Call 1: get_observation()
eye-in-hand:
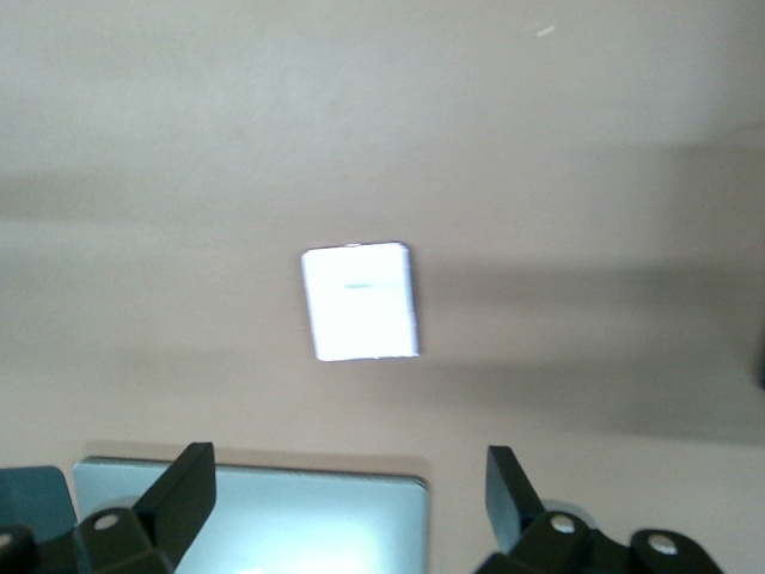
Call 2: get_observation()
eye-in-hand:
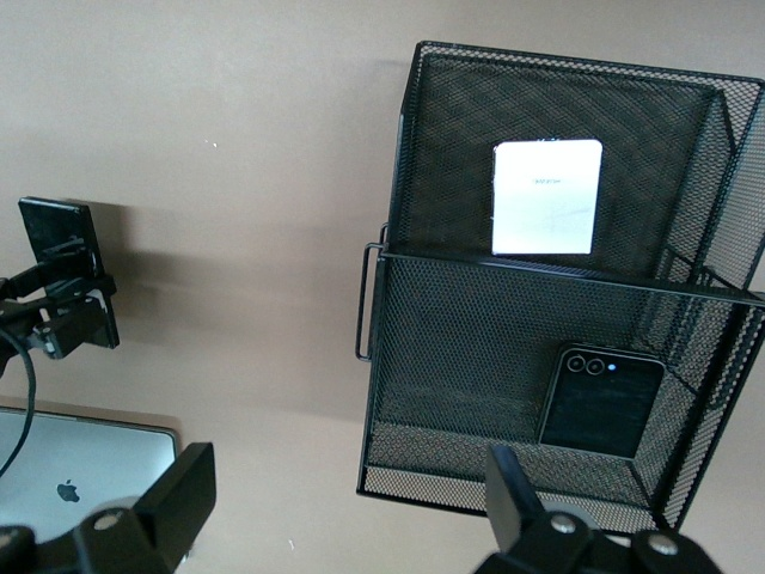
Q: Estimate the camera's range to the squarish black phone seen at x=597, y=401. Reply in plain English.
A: From the viewpoint of this photo, the squarish black phone seen at x=597, y=401 is 13.1 in away.
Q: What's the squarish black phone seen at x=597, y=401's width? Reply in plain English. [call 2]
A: The width across the squarish black phone seen at x=597, y=401 works out to 2.8 in.
